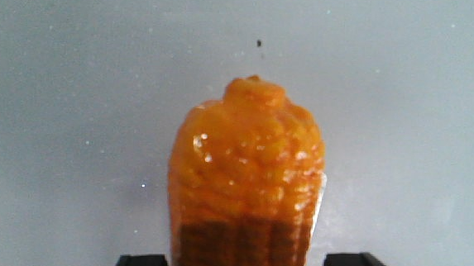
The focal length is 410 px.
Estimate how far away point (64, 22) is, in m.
0.129
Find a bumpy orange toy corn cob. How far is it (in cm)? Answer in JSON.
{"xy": [247, 159], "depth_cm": 9.9}
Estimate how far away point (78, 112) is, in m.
0.137
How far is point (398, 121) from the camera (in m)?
0.143
